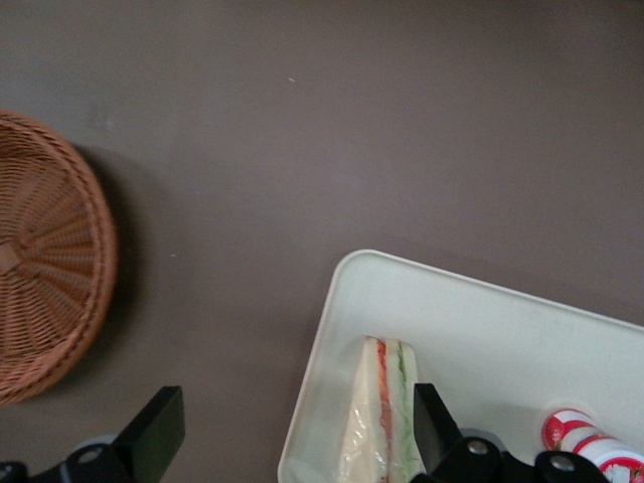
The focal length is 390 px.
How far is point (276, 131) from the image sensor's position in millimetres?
404

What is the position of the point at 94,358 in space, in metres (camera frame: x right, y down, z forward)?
(-0.250, 0.120, 0.419)

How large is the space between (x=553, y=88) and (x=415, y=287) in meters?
0.23

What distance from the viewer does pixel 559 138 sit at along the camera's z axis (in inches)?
14.64

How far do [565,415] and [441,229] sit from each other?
20.2 cm

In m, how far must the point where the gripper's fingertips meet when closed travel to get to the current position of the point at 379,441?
0.20

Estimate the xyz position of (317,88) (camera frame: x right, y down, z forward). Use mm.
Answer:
(-8, -164, 400)

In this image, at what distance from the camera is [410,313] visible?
1.250ft

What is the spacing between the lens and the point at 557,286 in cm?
36.9

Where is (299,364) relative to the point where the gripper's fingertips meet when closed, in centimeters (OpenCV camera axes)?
(-1.4, 6.7, 23.3)

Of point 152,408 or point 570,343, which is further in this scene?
point 570,343

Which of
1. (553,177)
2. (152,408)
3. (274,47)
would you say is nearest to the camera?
(152,408)

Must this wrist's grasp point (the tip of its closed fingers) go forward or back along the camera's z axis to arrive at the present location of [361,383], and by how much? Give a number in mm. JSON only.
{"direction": "forward", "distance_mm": 195}

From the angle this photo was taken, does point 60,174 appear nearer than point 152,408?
No

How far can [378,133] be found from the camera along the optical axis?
0.39m

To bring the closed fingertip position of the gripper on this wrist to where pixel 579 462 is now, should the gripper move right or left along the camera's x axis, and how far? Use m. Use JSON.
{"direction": "right", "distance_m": 0.073}

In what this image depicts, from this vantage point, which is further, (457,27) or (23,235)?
(23,235)

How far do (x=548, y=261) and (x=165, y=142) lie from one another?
0.41m

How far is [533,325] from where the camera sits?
0.37 meters

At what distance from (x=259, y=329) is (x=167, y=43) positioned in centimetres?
32.3

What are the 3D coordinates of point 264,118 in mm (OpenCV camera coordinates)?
(-63, -135, 406)

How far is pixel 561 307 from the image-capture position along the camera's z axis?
0.36m

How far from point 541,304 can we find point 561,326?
0.03m

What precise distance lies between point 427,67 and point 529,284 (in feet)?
0.77

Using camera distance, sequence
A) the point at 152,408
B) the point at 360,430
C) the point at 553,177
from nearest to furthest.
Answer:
the point at 152,408 → the point at 360,430 → the point at 553,177

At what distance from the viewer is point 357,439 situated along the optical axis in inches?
13.76

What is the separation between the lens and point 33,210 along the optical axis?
1.361ft
